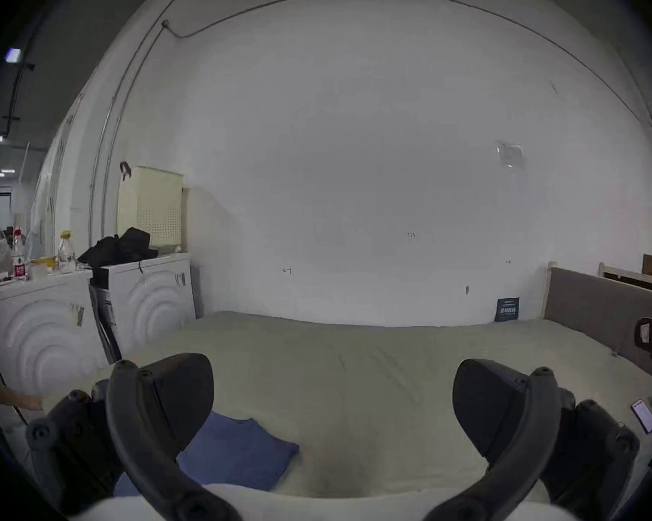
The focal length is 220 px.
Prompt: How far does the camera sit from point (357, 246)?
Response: The scene depth at point (357, 246) is 107.5 cm.

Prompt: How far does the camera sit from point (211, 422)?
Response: The scene depth at point (211, 422) is 38.0 cm.

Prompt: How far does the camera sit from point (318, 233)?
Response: The scene depth at point (318, 233) is 110.3 cm.

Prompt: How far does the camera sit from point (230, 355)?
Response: The scene depth at point (230, 355) is 70.7 cm.

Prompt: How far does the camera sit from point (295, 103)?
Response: The scene depth at point (295, 103) is 103.8 cm.

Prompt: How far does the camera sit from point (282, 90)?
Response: The scene depth at point (282, 90) is 104.0 cm.

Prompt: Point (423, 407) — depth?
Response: From the lens, point (423, 407) is about 44.9 cm away.

